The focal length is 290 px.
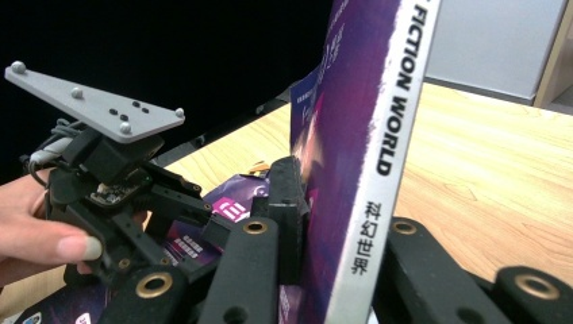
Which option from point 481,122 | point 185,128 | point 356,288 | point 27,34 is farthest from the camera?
point 185,128

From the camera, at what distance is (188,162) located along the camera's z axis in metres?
0.416

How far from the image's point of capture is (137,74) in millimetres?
1167

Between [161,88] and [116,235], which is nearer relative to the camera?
[116,235]

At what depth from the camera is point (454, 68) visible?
1456mm

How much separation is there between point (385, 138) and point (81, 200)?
19.2 centimetres

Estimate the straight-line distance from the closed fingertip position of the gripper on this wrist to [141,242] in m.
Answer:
0.125

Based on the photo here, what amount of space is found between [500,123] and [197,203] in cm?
35.7

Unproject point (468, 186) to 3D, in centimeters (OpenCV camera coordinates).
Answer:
(17.8, 2.5, 28.4)

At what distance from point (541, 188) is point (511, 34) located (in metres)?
1.284

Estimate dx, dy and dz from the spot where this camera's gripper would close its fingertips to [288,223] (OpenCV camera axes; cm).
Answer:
(-0.8, 1.0, -3.2)

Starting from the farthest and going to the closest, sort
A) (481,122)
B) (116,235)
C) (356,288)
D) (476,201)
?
(481,122), (476,201), (116,235), (356,288)

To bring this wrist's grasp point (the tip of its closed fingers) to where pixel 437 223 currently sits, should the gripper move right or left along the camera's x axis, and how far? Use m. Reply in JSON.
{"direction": "right", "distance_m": 0.125}

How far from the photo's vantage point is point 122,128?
168mm

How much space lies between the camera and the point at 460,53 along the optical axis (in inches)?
54.90

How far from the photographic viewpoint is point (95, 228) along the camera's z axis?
0.170 m

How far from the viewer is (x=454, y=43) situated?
1.391 m

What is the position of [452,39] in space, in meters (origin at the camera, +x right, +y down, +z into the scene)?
(0.796, -0.583, 1.392)

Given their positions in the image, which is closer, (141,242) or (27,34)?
(141,242)

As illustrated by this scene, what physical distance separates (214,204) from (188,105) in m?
1.191

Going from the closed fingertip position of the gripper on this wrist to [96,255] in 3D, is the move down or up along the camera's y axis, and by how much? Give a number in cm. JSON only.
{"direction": "down", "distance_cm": 4.8}

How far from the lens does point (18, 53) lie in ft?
2.986

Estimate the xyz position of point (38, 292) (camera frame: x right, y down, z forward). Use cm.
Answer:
(-23.8, 12.6, 28.1)

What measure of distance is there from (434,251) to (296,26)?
5.380 feet

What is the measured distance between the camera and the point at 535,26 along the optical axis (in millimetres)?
1121

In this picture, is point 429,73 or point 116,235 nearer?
point 116,235

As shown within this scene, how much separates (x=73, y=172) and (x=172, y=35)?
1.172 m
